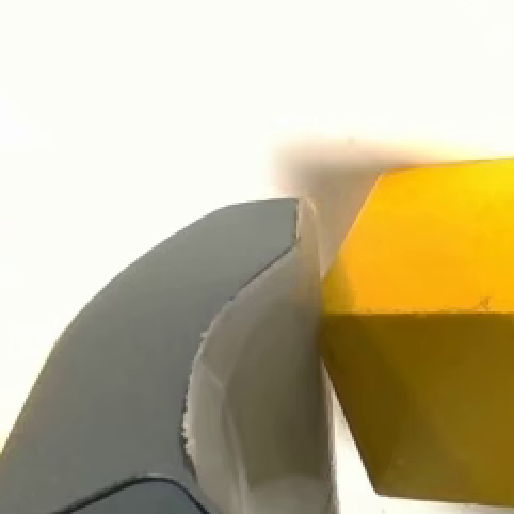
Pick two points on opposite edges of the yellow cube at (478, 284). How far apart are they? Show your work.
Actual size ≈ 5.4 cm
Opposite edges: (478, 163), (478, 502)
Size in the image = 502 − 163 = 339 px
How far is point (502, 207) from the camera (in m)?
0.123
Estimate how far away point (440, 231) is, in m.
0.123
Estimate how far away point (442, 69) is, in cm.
13.1
